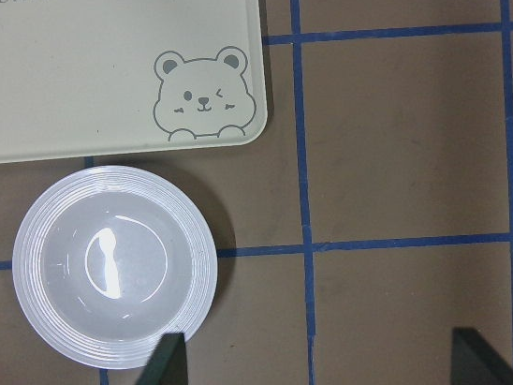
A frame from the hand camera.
Do we move right or left to line up with the plate near (116, 258)? Answer in a sentence. In the photo, the plate near (116, 258) is found to the left of the gripper.
Horizontal alignment with the tray near (114, 55) requires moving which way, left or right? Answer in a sentence. To line up with the tray near (114, 55), the gripper must shift left.
how far away is the plate near (116, 258) from the camera in this shot
I need it in centimetres. Answer in a sentence. In camera coordinates, the plate near (116, 258) has a depth of 49.4 centimeters.
What's the remaining forward stroke to the tray near (114, 55) (centimetres)? Answer in a sentence. The gripper's remaining advance to be level with the tray near (114, 55) is 34.3 centimeters.
Please tell me if, in the camera image, the end effector must shift up or down to be aimed at the tray near (114, 55). Answer in a sentence. To face the tray near (114, 55) head-on, the arm should shift in its camera frame up.
